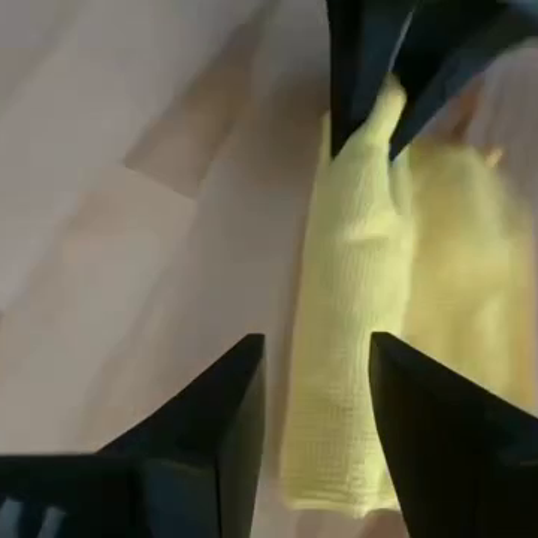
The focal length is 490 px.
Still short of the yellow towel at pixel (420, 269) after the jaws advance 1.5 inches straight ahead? yes
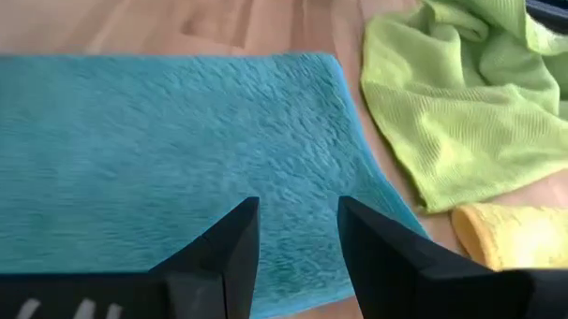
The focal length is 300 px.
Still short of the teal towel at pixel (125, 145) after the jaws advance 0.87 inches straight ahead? yes
